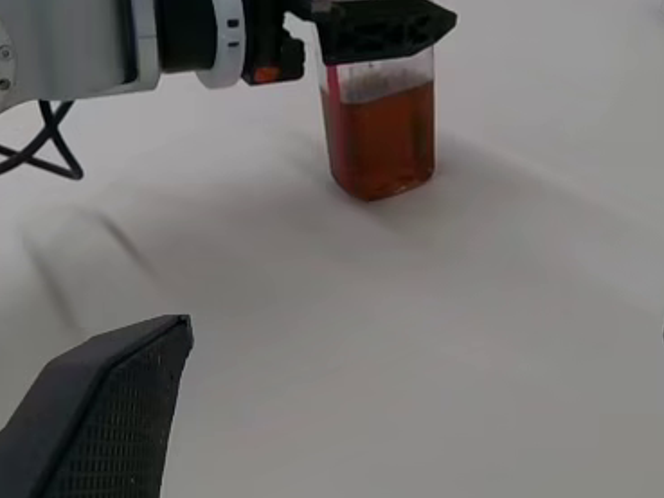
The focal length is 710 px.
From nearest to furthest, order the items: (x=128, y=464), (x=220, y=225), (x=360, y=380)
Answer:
1. (x=128, y=464)
2. (x=360, y=380)
3. (x=220, y=225)

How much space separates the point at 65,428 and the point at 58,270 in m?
0.320

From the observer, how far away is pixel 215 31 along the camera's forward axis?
317 mm

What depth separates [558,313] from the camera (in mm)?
293

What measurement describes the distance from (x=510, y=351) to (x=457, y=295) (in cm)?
4.2

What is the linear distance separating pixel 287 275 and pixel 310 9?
12.1cm

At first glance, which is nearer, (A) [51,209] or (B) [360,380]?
(B) [360,380]

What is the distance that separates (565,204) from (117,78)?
0.739ft

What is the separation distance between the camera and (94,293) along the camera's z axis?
0.345m

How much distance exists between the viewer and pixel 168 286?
0.342m

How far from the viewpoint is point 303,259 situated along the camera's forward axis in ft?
1.142

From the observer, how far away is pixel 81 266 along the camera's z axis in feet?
1.195

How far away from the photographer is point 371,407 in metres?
0.263

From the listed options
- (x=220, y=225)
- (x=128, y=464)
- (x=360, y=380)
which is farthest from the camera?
(x=220, y=225)

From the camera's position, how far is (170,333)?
0.094 metres

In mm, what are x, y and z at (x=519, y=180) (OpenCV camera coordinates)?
(103, -38, 388)

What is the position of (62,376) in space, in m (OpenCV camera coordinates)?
(-0.029, 0.014, 0.075)

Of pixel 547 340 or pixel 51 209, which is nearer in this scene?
pixel 547 340

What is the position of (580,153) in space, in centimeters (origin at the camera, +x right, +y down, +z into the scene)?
(14.3, -5.5, 40.6)

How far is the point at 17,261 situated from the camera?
37.6 centimetres

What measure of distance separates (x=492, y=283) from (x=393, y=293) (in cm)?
4.5

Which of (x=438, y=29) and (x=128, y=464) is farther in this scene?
(x=438, y=29)

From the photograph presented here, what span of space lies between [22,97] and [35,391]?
248 millimetres
